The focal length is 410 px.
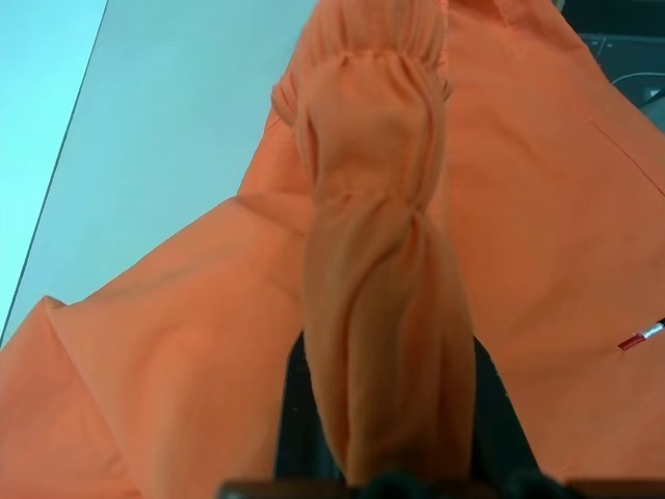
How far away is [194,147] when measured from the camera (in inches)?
11.76

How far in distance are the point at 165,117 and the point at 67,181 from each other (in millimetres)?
86

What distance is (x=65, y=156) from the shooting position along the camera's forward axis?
316mm

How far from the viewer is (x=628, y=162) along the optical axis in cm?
17.5

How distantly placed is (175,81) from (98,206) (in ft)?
0.410

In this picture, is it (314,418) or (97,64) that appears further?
(97,64)

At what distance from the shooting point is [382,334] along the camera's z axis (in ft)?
0.224

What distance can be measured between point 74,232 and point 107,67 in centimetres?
17.3

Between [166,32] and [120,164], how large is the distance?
153 mm

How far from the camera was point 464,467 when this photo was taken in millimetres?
64

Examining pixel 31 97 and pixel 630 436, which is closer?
pixel 630 436

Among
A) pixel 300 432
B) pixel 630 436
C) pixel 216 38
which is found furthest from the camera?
pixel 216 38

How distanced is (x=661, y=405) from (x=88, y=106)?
41.2 centimetres

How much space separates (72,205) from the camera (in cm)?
29.1

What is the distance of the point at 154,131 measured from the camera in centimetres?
31.4

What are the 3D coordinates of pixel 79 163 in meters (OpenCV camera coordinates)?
(-0.191, -0.066, 0.309)

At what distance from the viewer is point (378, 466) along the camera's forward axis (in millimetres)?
63

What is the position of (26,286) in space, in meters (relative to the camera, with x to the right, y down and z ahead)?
(-0.197, 0.023, 0.264)

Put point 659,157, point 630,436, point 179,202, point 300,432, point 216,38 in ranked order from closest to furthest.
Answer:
point 300,432 < point 630,436 < point 659,157 < point 179,202 < point 216,38

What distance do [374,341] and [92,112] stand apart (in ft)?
1.180

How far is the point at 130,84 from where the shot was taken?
0.345m

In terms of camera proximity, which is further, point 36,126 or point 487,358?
point 36,126

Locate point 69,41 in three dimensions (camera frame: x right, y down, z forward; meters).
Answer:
(-0.250, -0.201, 0.390)
